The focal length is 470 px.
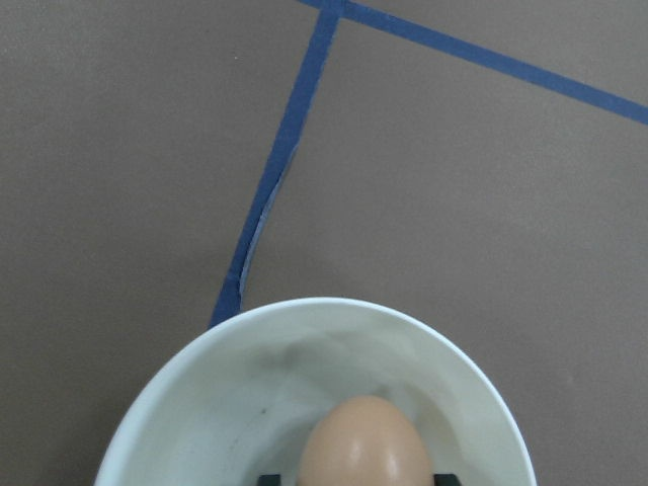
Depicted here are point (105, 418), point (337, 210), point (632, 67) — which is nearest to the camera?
point (105, 418)

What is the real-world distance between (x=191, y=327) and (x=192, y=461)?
4.6 centimetres

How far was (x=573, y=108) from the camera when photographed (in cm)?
22.7

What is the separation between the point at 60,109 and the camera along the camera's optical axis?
7.51 inches

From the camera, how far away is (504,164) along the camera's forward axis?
0.214m

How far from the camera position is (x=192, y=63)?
0.670 ft

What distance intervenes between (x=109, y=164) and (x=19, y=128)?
3.8 centimetres

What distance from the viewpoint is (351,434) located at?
152 millimetres

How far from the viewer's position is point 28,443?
0.528 feet

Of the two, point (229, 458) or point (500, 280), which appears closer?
point (229, 458)

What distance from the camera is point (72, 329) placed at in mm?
172

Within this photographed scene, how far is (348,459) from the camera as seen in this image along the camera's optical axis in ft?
0.479

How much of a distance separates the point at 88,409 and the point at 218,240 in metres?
0.076

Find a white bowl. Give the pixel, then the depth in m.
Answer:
[222,396], 0.165 m

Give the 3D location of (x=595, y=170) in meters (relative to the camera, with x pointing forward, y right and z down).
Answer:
(0.220, 0.127, -0.035)

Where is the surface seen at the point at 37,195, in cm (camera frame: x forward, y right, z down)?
(18.1, -11.1, -1.9)

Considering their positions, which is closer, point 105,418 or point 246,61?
point 105,418

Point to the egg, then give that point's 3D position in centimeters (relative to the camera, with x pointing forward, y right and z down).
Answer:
[365, 446], at (14.9, 1.3, 6.3)

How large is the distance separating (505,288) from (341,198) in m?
0.079
